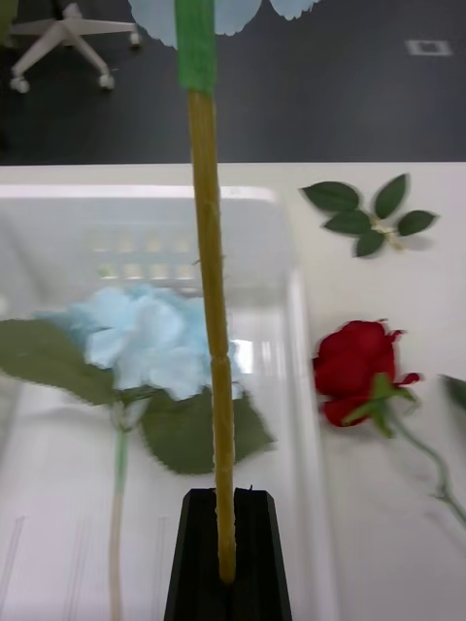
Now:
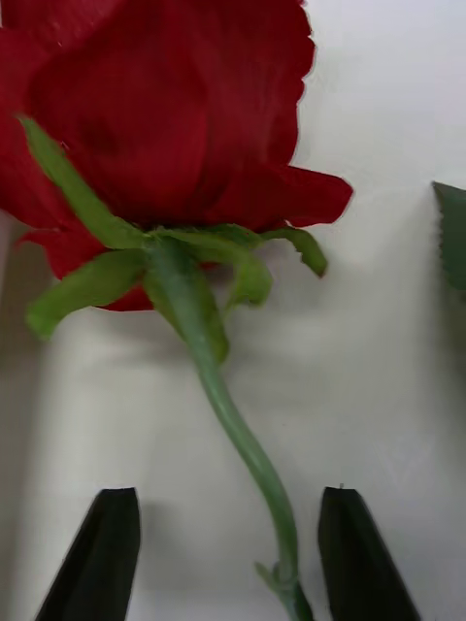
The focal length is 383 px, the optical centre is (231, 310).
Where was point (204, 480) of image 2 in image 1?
[385, 487]
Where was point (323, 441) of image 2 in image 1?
[423, 468]
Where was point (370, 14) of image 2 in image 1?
[401, 311]
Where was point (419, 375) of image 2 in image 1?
[450, 442]
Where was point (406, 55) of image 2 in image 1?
[417, 326]
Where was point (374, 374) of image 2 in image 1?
[434, 442]
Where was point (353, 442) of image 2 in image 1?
[434, 468]
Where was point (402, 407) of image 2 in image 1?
[447, 453]
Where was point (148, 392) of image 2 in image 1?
[356, 454]
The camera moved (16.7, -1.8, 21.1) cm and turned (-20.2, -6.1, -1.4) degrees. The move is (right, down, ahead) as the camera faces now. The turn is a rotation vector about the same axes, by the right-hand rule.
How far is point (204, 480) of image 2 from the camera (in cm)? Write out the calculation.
Same point in image 1: (385, 487)
Lens distortion: small
Without the rotation = (385, 487) rotated by (20.2, 6.1, 1.4) degrees = (415, 349)
Disparity in x = 415 − 204 = 211 px
Pixels from centre = 415 − 231 = 184 px
Depth = (focal length × move right − pixels from centre × move ahead) / disparity = (383 × 16.7 − 184 × 21.1) / 211 = (6396.1 − 3882.4) / 211 = 2513.7 / 211 = 11.9 cm
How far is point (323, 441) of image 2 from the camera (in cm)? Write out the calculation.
Same point in image 1: (423, 468)
Lens distortion: small
Without the rotation = (423, 468) rotated by (20.2, 6.1, 1.4) degrees = (457, 334)
Disparity in x = 457 − 323 = 134 px
Pixels from centre = 457 − 231 = 226 px
Depth = (focal length × move right − pixels from centre × move ahead) / disparity = (383 × 16.7 − 226 × 21.1) / 134 = (6396.1 − 4768.6) / 134 = 1627.5 / 134 = 12.1 cm
